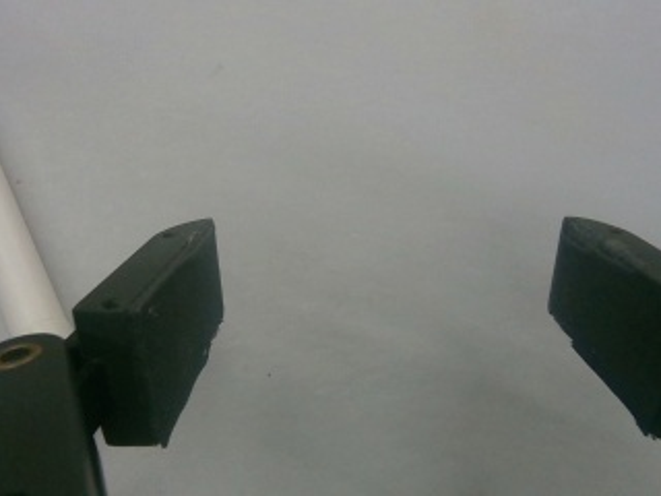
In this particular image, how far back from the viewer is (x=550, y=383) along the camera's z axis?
116 mm

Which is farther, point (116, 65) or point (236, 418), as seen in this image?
point (116, 65)

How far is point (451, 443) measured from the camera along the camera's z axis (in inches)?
4.31

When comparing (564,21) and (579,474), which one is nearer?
(579,474)

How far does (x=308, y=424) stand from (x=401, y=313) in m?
0.039

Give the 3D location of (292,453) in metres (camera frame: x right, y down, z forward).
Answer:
(-0.009, 0.050, 0.109)

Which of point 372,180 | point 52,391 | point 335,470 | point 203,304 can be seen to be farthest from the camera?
point 372,180

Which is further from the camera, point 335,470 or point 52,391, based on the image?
point 335,470

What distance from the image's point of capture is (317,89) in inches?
6.91

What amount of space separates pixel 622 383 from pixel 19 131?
0.197m

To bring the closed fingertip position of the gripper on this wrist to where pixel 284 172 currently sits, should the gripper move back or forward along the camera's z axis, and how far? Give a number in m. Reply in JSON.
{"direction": "forward", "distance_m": 0.043}

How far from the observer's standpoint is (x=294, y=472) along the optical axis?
10.7cm

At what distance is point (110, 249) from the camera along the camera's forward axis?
140 millimetres

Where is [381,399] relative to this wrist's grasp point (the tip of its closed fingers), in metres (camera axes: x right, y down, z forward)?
(-0.002, 0.033, 0.003)

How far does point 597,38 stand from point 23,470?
0.236 meters

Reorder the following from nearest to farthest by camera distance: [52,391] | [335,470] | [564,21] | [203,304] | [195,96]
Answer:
1. [52,391]
2. [203,304]
3. [335,470]
4. [195,96]
5. [564,21]

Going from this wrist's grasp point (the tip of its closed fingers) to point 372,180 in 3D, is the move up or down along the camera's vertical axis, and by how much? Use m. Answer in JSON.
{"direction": "up", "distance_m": 0.029}

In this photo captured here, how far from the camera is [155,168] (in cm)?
15.6

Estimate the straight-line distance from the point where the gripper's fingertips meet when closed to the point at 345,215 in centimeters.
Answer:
3.8

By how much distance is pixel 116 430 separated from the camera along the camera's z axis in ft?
0.228

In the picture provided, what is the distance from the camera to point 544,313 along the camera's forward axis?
126 millimetres

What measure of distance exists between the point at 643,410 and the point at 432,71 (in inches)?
5.84

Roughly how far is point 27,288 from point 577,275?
0.432 ft

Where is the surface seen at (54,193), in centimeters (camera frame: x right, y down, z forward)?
(-9.0, -1.8, 15.1)

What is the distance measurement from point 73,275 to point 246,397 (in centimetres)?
6.4

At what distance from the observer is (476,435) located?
0.110 meters

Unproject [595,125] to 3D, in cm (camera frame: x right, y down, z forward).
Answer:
(10.0, -4.6, 16.3)
